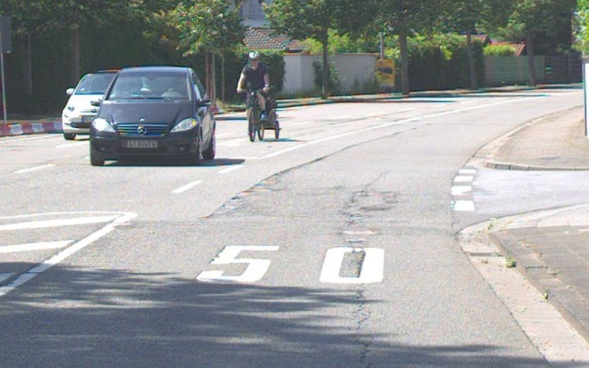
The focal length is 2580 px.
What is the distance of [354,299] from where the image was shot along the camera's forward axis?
18.2 metres

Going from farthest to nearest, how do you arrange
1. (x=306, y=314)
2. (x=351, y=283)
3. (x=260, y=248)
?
(x=260, y=248) → (x=351, y=283) → (x=306, y=314)

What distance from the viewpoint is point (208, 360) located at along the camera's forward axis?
14177mm

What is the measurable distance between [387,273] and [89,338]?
582 centimetres

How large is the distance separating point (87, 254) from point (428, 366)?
30.0ft

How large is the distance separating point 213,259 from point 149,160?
62.5 ft

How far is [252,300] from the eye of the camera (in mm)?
18028

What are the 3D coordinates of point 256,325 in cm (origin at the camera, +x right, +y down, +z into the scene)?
(-24, 88, 1617)

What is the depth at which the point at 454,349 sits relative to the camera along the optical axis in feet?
49.0

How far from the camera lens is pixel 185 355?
47.5 feet

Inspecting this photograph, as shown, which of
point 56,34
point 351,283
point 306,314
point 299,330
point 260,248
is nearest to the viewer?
point 299,330

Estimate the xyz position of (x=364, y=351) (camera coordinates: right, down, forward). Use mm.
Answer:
(397, 944, 14723)

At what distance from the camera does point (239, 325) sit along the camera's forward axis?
16.2m

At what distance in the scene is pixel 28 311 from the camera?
17201 millimetres

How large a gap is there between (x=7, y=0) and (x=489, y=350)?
64.5 meters

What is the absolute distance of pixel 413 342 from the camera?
1526 cm

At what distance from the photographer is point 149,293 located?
18751mm

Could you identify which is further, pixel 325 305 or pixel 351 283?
pixel 351 283

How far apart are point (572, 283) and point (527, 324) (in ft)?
8.11

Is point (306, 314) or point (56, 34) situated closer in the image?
point (306, 314)

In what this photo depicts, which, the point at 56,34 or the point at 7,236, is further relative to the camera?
the point at 56,34

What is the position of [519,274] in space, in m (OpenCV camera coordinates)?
(1.79, 0.71, 20.67)

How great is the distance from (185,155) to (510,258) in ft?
60.3
